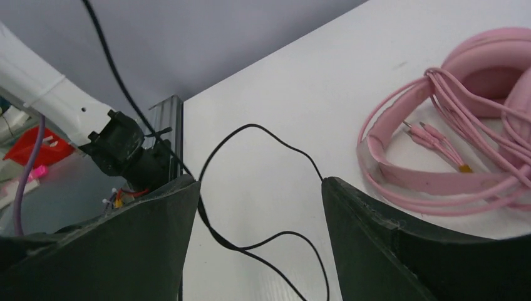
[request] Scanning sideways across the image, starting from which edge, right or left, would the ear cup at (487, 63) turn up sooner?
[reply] Right.
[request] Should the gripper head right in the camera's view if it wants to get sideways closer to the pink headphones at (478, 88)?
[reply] Yes.
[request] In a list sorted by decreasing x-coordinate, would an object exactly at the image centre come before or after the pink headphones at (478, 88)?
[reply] After.
